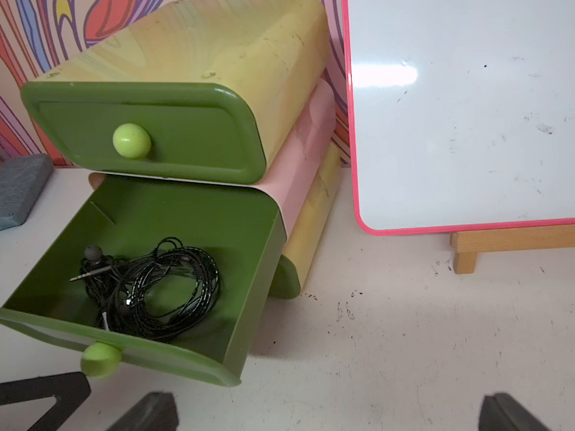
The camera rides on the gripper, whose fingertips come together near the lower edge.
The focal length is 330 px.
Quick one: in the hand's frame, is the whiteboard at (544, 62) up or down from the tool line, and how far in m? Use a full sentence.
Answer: In the eye-in-hand camera, the up/down gap between the gripper's aim and the whiteboard at (544, 62) is 0.08 metres up.
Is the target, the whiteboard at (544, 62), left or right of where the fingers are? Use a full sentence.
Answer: Horizontally, the whiteboard at (544, 62) is offset from the gripper to the right.
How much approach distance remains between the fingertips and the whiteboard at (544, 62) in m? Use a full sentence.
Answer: Depth-wise, along the approach, the whiteboard at (544, 62) lies in front of the fingers by 0.27 metres.
